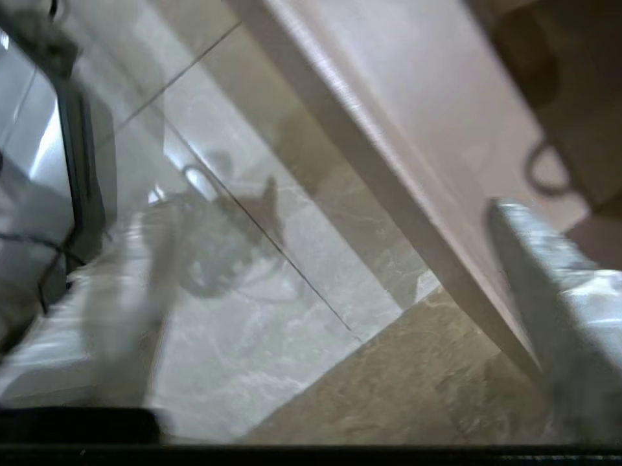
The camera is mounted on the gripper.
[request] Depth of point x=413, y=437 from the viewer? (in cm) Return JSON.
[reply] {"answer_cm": 56.9}
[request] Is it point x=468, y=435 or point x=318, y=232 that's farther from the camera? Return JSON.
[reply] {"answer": "point x=318, y=232"}
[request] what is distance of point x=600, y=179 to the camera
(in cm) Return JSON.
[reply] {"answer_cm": 47.9}
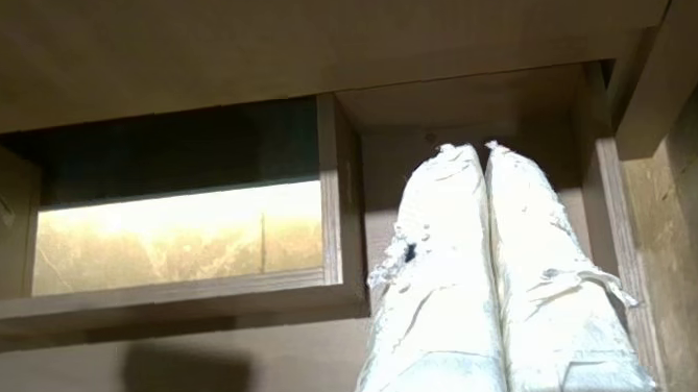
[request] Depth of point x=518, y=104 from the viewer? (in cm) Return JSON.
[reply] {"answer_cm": 73.6}
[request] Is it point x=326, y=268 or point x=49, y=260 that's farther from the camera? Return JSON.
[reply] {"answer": "point x=49, y=260"}
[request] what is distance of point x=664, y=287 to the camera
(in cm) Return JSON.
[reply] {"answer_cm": 84.6}
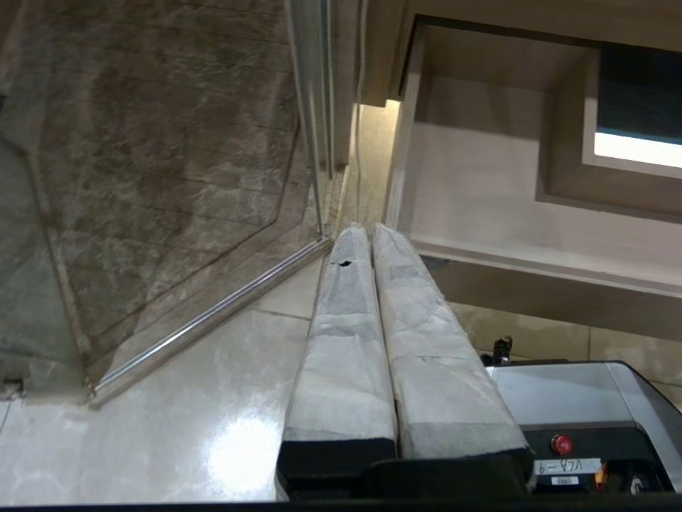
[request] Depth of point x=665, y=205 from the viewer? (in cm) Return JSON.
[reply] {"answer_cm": 76.2}
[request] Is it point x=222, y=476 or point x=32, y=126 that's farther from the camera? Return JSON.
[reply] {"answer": "point x=32, y=126"}
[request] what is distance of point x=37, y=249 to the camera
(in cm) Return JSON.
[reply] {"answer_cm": 91.6}
